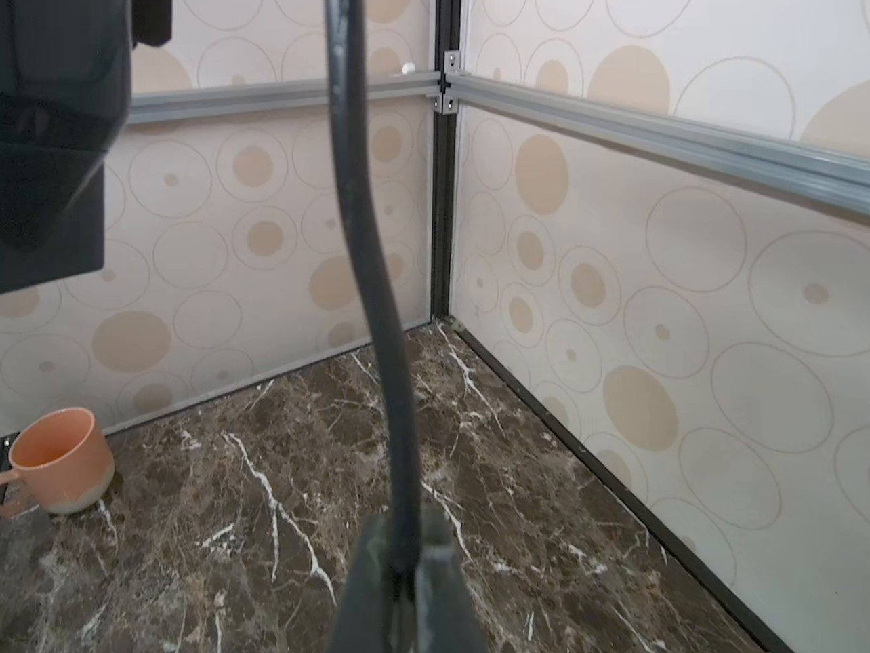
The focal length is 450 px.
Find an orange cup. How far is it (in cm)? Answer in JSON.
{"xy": [64, 465], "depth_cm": 53.5}
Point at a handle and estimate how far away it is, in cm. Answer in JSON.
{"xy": [5, 510], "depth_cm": 53.6}
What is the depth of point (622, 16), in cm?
48.0
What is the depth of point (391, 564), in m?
0.079
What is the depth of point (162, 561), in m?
0.527
